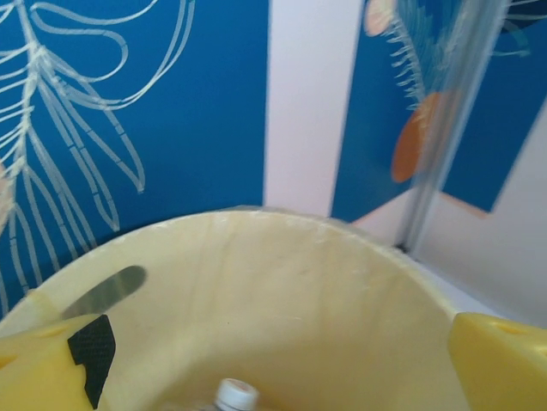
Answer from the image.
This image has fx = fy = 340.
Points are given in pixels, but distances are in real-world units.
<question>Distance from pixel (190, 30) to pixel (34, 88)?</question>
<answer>The distance separating pixel (34, 88) and pixel (190, 30) is roughly 0.112 metres.</answer>
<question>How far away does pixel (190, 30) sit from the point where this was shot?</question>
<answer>The distance from the camera to pixel (190, 30) comes out to 0.249 metres.</answer>
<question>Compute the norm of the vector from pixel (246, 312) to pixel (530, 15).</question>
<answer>Pixel (530, 15) lies at a distance from pixel (246, 312) of about 0.550 metres.</answer>
